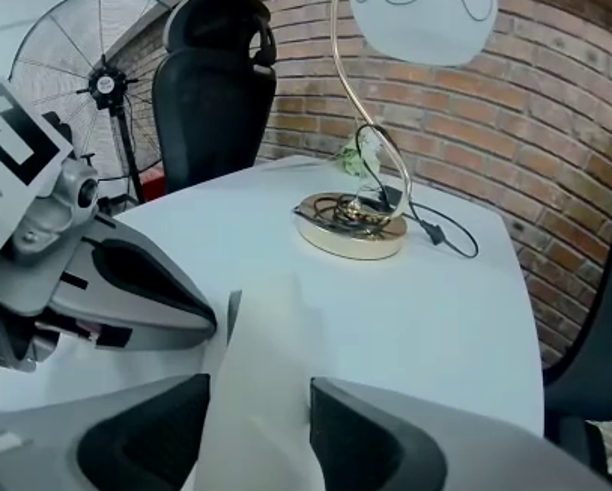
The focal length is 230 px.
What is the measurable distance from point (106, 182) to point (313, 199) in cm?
280.8

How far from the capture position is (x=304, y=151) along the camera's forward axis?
2.559ft

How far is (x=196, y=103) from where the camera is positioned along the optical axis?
0.363 meters

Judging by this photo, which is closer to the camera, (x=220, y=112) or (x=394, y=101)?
(x=220, y=112)

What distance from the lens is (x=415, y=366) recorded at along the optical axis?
161mm

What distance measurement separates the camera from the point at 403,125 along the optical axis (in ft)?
1.924

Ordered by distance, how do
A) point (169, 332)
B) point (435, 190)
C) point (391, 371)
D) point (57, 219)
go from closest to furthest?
point (57, 219)
point (169, 332)
point (391, 371)
point (435, 190)

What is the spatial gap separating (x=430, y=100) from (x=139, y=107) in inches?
68.78

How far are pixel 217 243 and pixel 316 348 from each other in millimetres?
180

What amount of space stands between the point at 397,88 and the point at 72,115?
283.1 centimetres

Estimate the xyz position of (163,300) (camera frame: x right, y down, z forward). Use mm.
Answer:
(-81, 31, 112)

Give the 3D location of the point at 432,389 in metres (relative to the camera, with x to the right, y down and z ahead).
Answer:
(0.098, 0.103, 0.145)

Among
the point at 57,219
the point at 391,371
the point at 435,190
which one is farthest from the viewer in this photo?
the point at 435,190

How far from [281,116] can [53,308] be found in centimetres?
85.6

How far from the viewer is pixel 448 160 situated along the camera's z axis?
561 mm

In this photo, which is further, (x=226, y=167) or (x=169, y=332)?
(x=226, y=167)

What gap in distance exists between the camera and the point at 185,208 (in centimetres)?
35.2

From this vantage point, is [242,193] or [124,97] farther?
[124,97]

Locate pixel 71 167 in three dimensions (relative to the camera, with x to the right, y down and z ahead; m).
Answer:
(-0.108, -0.041, 0.073)

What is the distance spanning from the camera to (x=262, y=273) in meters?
0.232

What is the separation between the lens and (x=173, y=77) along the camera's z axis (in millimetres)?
292

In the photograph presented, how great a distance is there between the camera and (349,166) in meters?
0.562

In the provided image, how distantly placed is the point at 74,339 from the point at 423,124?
2.558ft
